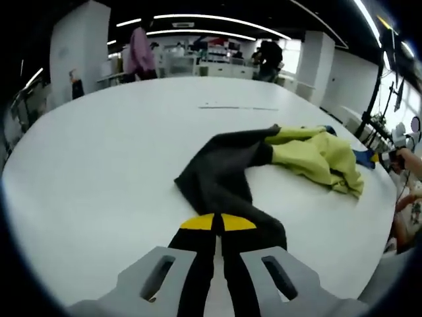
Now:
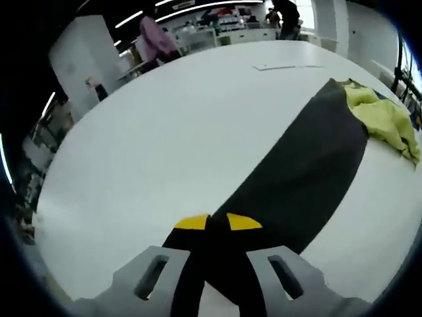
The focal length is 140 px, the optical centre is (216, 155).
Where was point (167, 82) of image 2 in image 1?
[123, 104]
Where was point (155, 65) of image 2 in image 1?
[133, 79]
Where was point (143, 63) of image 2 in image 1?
[122, 73]
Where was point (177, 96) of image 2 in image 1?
[120, 120]
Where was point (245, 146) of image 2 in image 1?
[137, 180]
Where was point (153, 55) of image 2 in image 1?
[133, 69]
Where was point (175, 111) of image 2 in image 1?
[110, 135]
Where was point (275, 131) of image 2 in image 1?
[169, 172]
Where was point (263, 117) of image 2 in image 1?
[167, 156]
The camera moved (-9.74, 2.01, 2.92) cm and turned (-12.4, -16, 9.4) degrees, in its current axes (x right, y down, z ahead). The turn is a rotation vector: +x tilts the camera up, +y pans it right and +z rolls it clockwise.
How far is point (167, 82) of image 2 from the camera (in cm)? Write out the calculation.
Match in image 1: (123, 104)
Lens distortion: too large to triangulate
Depth: about 45.4 cm
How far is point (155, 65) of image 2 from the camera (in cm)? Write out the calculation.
Match in image 1: (133, 79)
Lens distortion: too large to triangulate
Depth: about 160.9 cm
